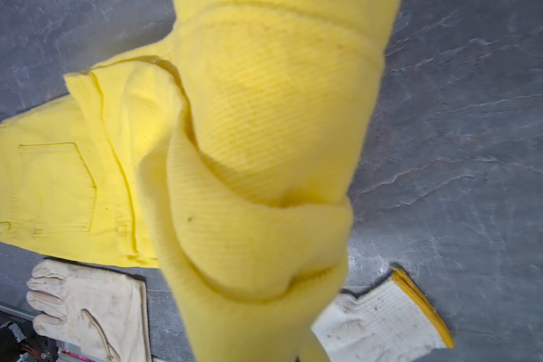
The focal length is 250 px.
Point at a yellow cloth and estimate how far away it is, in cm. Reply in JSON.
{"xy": [273, 56], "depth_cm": 5.3}
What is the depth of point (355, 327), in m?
0.241
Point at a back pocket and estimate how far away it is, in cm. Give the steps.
Location: (56, 193)
Edge pixels: (51, 144), (56, 232)
Size in pixels = √((56 - 51)² + (232 - 144)²) = 88 px
Physical size ≈ 11.5 cm
Distance from the camera = focal length × physical size / size in pixels = 250 × 11.5 / 88 = 32.7 cm
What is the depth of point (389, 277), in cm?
23.0
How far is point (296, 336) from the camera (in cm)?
6.2
